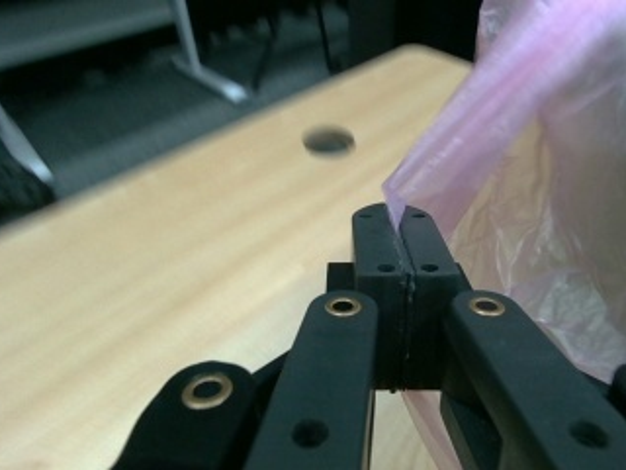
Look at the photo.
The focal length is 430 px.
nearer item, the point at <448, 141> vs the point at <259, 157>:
The point at <448, 141>
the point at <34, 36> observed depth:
151.6 centimeters
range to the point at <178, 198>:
35.4 centimeters
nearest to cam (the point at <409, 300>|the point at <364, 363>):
The point at <364, 363>
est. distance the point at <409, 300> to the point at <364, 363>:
2.5 centimeters
